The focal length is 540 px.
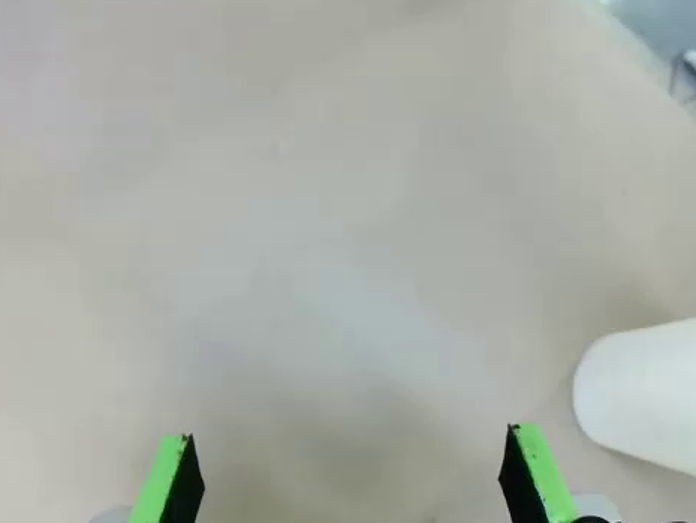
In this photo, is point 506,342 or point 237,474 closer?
point 237,474

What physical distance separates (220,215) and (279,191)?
0.098 ft

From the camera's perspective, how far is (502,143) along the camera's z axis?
0.928 feet

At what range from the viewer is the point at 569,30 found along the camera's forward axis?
0.307 m

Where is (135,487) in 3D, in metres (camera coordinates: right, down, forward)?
(-0.098, 0.103, 0.223)

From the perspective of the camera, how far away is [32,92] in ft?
0.805

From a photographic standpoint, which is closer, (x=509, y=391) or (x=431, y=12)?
(x=509, y=391)

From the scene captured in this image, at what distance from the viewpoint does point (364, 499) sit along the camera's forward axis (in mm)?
240

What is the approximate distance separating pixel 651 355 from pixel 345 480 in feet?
0.494

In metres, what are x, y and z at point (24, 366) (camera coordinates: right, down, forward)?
(-0.153, 0.048, 0.223)

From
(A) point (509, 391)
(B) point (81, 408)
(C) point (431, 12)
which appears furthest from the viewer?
(C) point (431, 12)

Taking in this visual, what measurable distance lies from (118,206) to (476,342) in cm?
18.6

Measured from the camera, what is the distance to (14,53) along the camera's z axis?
0.247m

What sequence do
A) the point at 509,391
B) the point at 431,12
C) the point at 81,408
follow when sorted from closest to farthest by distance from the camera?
the point at 81,408 < the point at 509,391 < the point at 431,12

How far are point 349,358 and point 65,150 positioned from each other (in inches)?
6.87

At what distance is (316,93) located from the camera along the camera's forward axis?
27.0 centimetres

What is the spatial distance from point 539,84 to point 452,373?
0.568 ft

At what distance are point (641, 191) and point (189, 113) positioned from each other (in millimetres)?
259

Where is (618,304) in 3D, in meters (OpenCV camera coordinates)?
(0.152, 0.022, 0.280)

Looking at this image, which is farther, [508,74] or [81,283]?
[508,74]

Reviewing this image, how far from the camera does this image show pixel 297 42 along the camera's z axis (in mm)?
273

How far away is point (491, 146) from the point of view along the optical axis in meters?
0.281

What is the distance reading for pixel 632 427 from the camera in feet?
0.714
